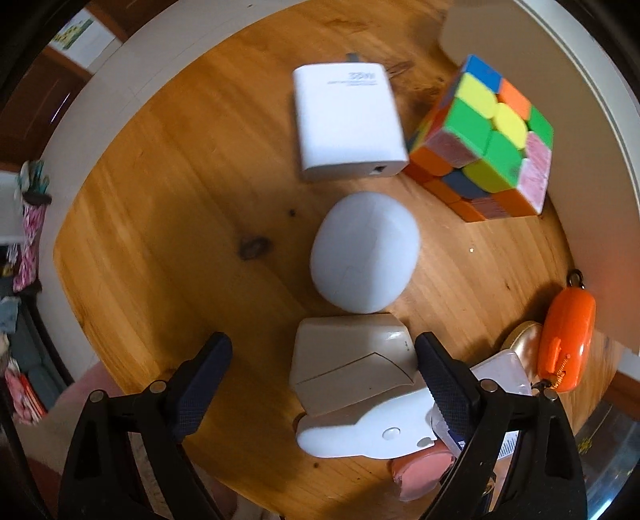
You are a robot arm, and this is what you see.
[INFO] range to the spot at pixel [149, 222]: 11 centimetres
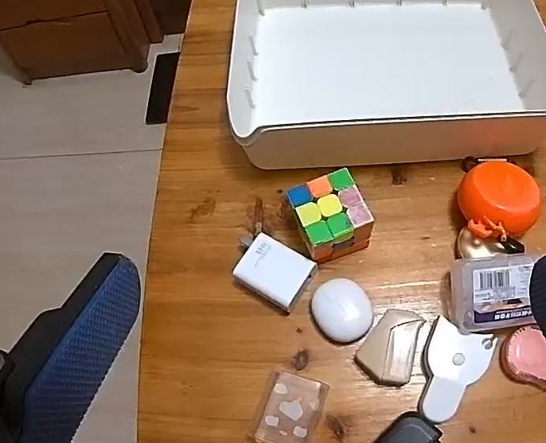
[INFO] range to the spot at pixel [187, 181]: 47 centimetres
